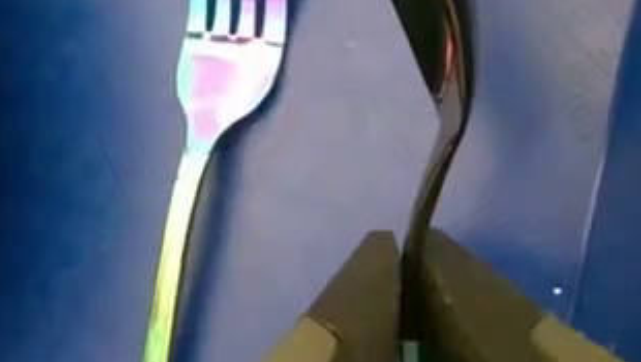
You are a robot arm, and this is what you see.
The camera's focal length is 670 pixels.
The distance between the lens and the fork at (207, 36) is 13.9 centimetres.
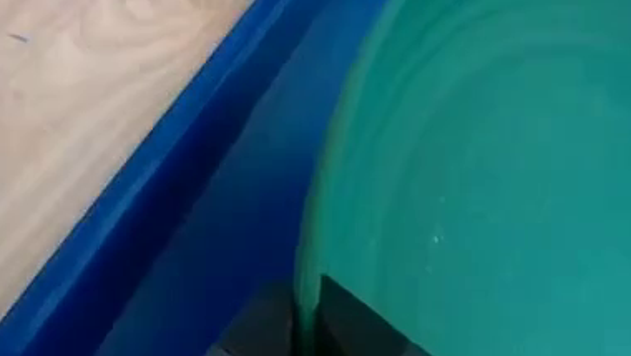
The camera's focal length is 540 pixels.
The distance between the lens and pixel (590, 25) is 16.8 centimetres.
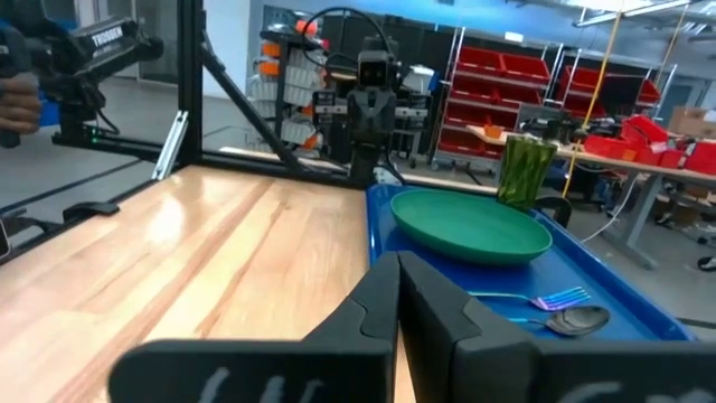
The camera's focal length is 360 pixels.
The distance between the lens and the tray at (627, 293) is 45.6 centimetres.
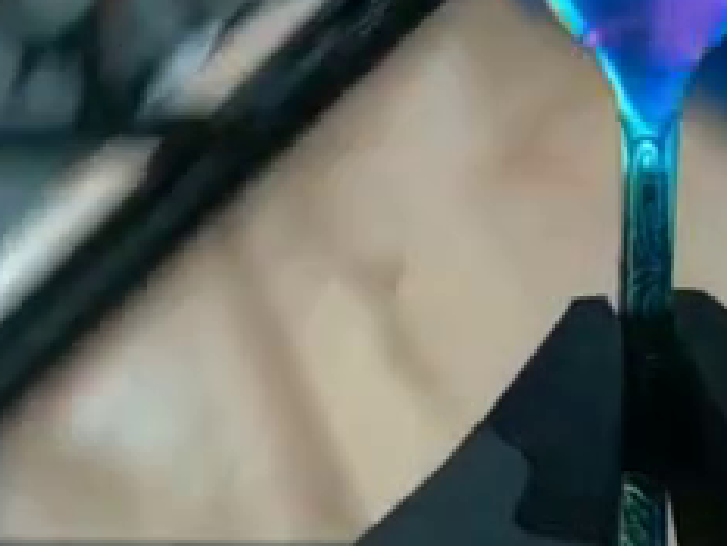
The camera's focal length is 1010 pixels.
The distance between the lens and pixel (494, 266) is 38.8 centimetres.
